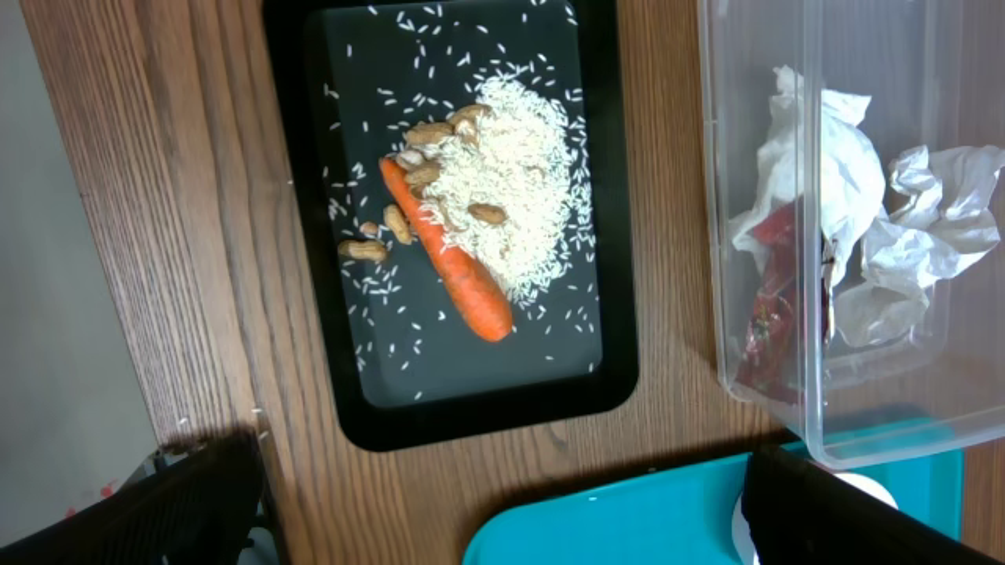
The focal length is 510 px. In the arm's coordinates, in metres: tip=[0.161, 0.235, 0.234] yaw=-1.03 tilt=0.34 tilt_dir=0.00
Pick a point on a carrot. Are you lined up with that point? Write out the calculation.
Carrot: at (479, 300)
Spot straight below the gripper: (435, 276)
Offset right in the picture ≈ 0.026 m
Offset up in the picture ≈ -0.012 m
Picture right, in the arm's axes = (cos(yaw), sin(yaw)) = (cos(-1.03), sin(-1.03)) = (0.515, -0.857)
Picture up, in the arm's axes = (-sin(yaw), cos(yaw)) = (0.857, 0.515)
Move = offset right × picture right + offset up × picture up = 0.026 × (0.515, -0.857) + (-0.012) × (0.857, 0.515) = (0.003, -0.028) m
Target = tip + move = (0.161, 0.235) + (0.003, -0.028) = (0.164, 0.207) m
Distance to move = √(0.003² + (-0.028)²) = 0.028 m
Lined up (within 0.02 m)? 0.028 ≥ 0.02, so no
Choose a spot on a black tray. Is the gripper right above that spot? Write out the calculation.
Black tray: at (476, 386)
Spot straight below the gripper: (435, 276)
Offset right in the picture ≈ 0.027 m
Offset up in the picture ≈ -0.076 m
Picture right, in the arm's axes = (cos(yaw), sin(yaw)) = (cos(-1.03), sin(-1.03)) = (0.515, -0.857)
Picture up, in the arm's axes = (-sin(yaw), cos(yaw)) = (0.857, 0.515)
Move = offset right × picture right + offset up × picture up = 0.027 × (0.515, -0.857) + (-0.076) × (0.857, 0.515) = (-0.051, -0.062) m
Target = tip + move = (0.161, 0.235) + (-0.051, -0.062) = (0.110, 0.173) m
Distance to move = √((-0.051)² + (-0.062)²) = 0.080 m
Lined up (within 0.02 m)? 0.080 ≥ 0.02, so no
